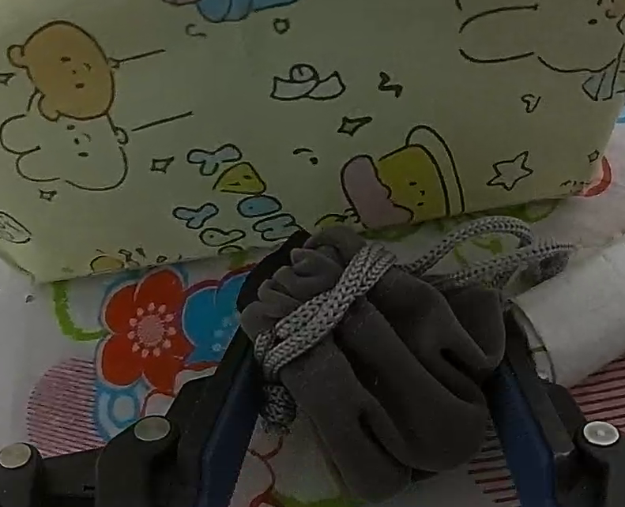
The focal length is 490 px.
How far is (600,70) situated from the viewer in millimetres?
100

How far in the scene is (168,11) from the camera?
77 millimetres

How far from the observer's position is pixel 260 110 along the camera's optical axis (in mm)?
101

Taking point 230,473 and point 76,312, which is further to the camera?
point 76,312

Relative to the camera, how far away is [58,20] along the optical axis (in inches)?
2.86

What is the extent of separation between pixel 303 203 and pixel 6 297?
0.118 meters

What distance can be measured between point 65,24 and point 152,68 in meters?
0.021

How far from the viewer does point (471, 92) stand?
4.05 inches

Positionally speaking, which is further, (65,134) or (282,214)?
(282,214)

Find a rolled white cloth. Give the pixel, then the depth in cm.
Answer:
(612, 299), 11.0 cm

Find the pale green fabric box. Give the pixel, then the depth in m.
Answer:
(249, 70), 0.092 m

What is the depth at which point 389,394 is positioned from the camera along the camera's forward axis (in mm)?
93

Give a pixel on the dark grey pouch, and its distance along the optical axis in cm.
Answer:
(407, 370), 9.3 cm

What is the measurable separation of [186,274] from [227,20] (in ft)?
0.285

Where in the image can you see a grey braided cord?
[320, 307]

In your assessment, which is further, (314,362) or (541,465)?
(314,362)

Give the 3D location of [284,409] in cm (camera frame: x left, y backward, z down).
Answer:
(0.7, -10.4, 3.4)

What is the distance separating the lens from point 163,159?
10.7 centimetres

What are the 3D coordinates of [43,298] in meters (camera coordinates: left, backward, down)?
(0.094, -0.152, 0.017)

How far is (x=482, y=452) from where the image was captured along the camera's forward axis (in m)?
0.109

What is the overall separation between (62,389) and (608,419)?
0.514 feet
